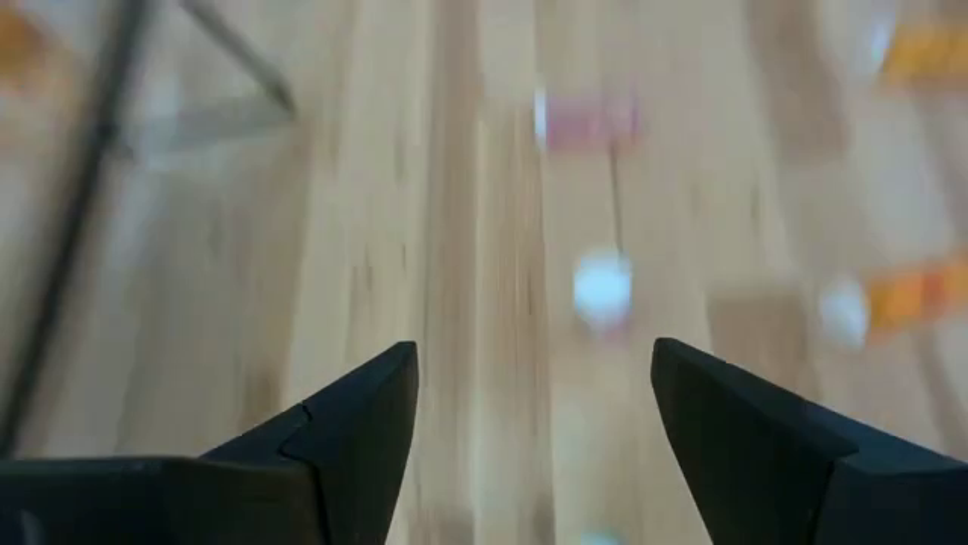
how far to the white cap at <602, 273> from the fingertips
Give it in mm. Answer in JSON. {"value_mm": 127}
